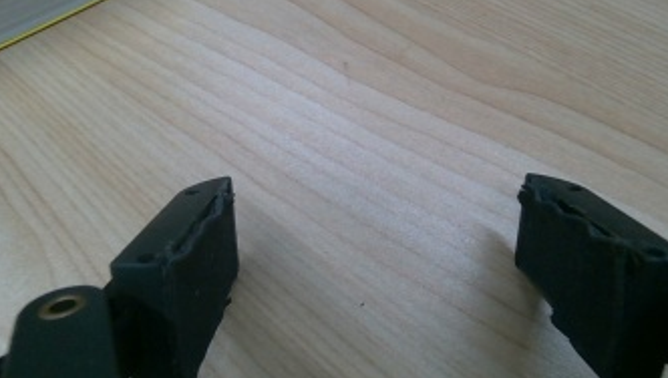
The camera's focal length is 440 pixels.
Prompt: Does the camera see the spot at pixel (198,222) at a greater distance than the spot at pixel (491,115)?
[A] No
[B] Yes
Response: [A]

Prompt: how far the spot at pixel (343,296) from the spot at pixel (49,45)
[A] 68 millimetres
[B] 126 millimetres
Response: [B]

Prompt: Distance from the spot at pixel (435,372) to the spot at pixel (491,115)?
[A] 149 millimetres
[B] 73 millimetres
Response: [B]

Prompt: Depth reading at the spot at pixel (538,35)?
[A] 46 millimetres
[B] 81 millimetres
[C] 142 millimetres
Response: [C]

